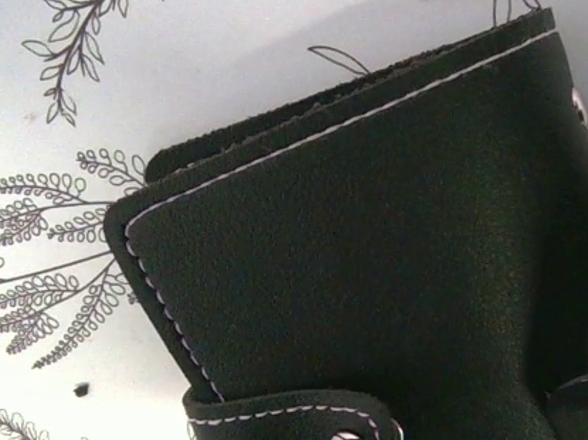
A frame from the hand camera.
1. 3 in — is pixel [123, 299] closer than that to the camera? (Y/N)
N
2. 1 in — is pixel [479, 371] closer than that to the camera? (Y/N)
N
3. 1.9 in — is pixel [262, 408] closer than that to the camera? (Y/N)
N
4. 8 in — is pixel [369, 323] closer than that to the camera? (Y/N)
Y
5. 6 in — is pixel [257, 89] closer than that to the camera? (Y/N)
Y
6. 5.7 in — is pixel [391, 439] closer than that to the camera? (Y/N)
Y
